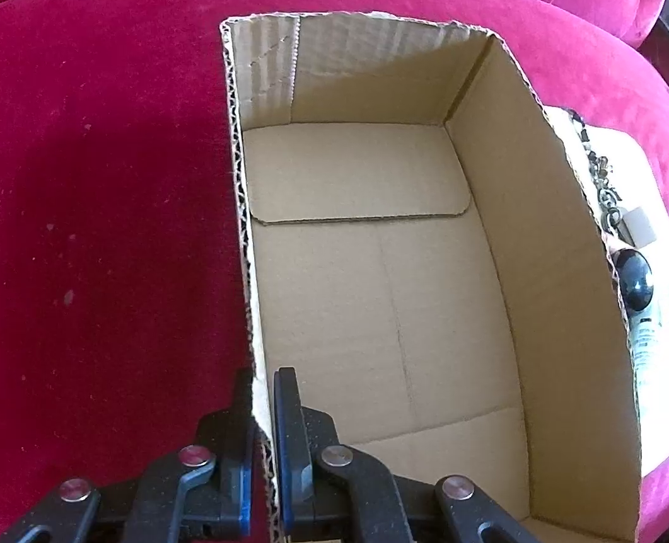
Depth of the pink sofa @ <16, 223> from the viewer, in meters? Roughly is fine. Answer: approx. 0.14 m
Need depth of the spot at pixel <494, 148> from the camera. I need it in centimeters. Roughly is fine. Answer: approx. 16 cm
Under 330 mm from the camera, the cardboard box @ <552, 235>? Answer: yes
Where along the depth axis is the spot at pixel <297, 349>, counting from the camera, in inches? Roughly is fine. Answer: approx. 6 in
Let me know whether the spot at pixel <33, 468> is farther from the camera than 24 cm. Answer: no
